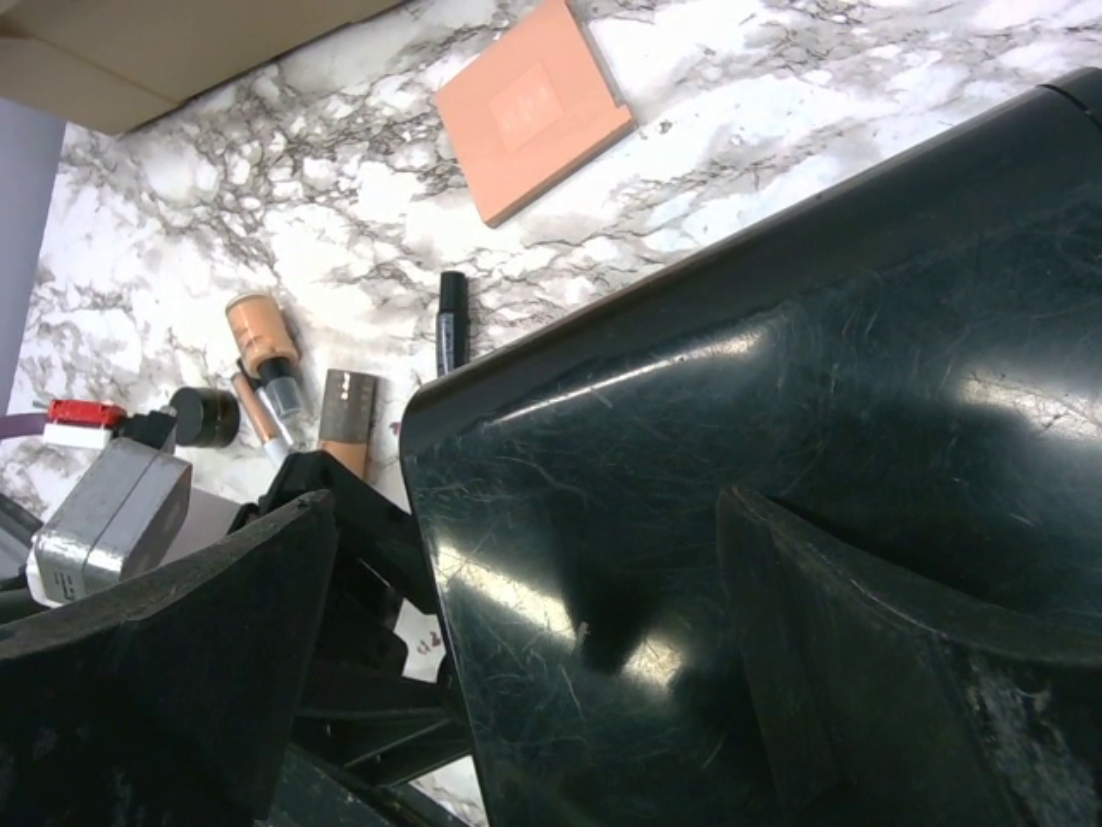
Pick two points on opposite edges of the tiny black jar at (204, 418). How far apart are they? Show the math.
Physical size ≈ 4.4 cm
Opposite edges: (204, 388), (204, 447)
Apparent size = 447 − 388 = 59 px
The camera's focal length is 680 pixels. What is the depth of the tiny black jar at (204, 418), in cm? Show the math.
Depth = focal length × physical size / apparent size = 680 × 4.4 / 59 = 50.7 cm
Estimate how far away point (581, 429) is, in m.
0.166
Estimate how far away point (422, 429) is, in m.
0.193
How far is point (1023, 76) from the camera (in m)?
0.289
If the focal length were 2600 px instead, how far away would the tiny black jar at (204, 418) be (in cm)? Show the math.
Depth = focal length × physical size / apparent size = 2600 × 4.4 / 59 = 193.9 cm
